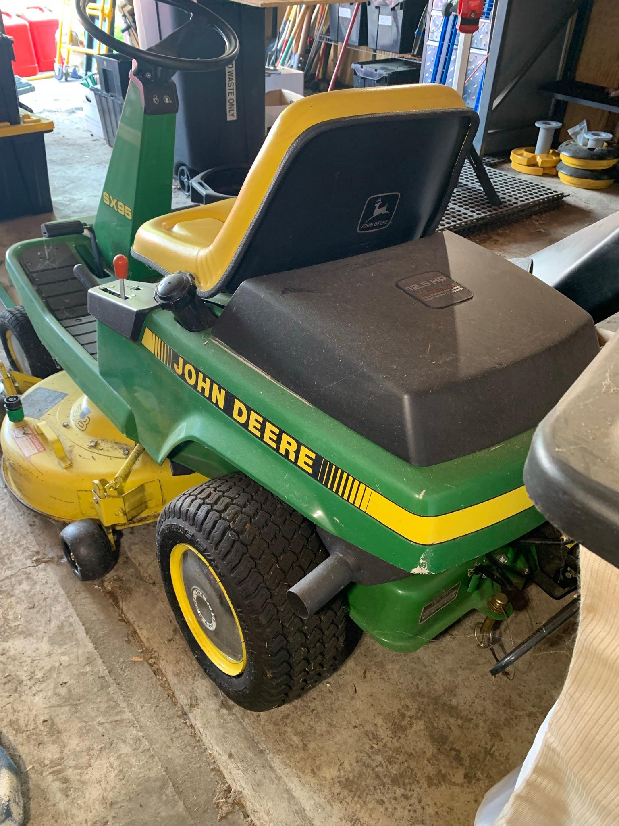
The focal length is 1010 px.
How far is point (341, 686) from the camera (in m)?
1.819
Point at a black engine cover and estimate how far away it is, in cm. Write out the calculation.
Pixel: (414, 345)
Opposite edges: (216, 324), (589, 361)
Size in the image = √((589 - 216)² + (361 - 324)²) = 375 px
Real size ≈ 57.9 cm
Depth = focal length × real size / size in the image = 1010 × 57.9 / 375 = 155.9 cm
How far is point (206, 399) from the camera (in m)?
1.687
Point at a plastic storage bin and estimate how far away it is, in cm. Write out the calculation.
Pixel: (385, 72)
Opposite edges: (352, 74), (420, 70)
Size in the image = √((420 - 352)² + (74 - 70)²) = 68 px
Real size ≈ 33.3 cm
Depth = focal length × real size / size in the image = 1010 × 33.3 / 68 = 494.6 cm
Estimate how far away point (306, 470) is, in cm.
152.7
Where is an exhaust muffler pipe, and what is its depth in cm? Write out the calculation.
Pixel: (323, 583)
Opposite edges: (292, 609), (354, 557)
Size in the image = √((354 - 292)² + (609 - 557)²) = 81 px
Real size ≈ 11.7 cm
Depth = focal length × real size / size in the image = 1010 × 11.7 / 81 = 145.9 cm
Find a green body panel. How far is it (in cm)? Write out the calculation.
Pixel: (318, 432)
Opposite edges: (100, 363), (520, 535)
Size in the image = √((520 - 100)² + (535 - 363)²) = 454 px
Real size ≈ 69.0 cm
Depth = focal length × real size / size in the image = 1010 × 69.0 / 454 = 153.5 cm
